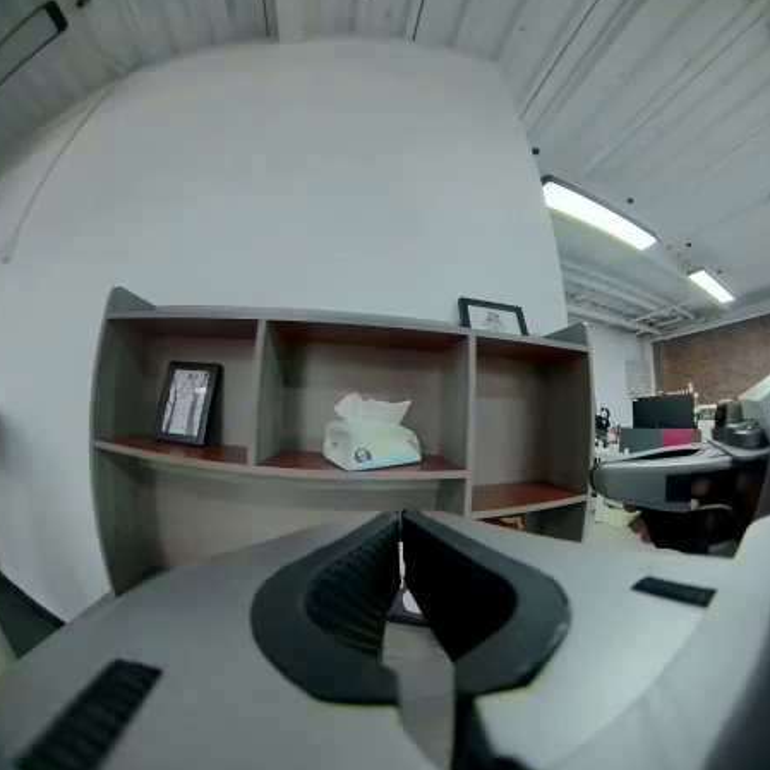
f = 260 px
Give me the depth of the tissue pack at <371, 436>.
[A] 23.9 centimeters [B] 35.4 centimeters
B
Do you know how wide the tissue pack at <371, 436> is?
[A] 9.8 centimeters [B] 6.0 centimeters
A
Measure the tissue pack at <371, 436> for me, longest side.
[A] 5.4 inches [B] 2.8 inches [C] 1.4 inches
A
